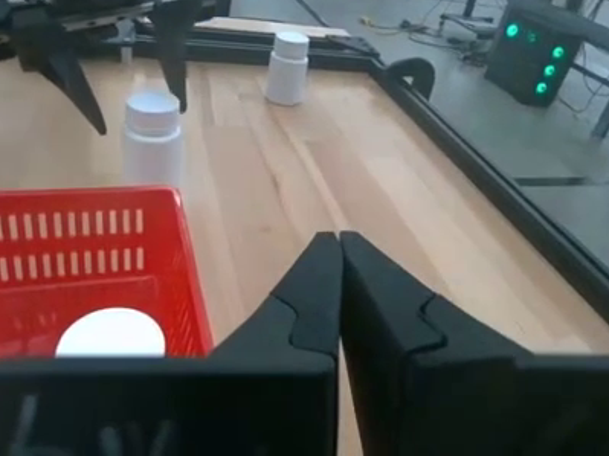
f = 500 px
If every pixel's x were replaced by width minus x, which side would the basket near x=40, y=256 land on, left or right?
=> right
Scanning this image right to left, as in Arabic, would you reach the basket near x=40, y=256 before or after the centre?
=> after
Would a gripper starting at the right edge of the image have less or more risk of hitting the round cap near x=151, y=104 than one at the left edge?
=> less
